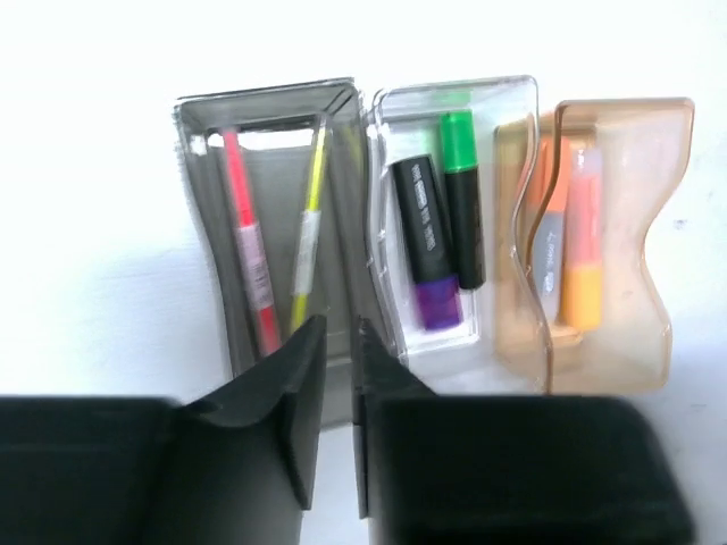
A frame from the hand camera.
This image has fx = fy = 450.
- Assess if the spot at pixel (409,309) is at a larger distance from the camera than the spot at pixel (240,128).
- yes
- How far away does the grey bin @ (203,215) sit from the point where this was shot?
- Roughly 9.7 inches.
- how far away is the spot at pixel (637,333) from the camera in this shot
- The camera is 12.9 inches from the spot at pixel (637,333).
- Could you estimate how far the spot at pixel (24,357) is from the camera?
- I'd estimate 9.5 inches.
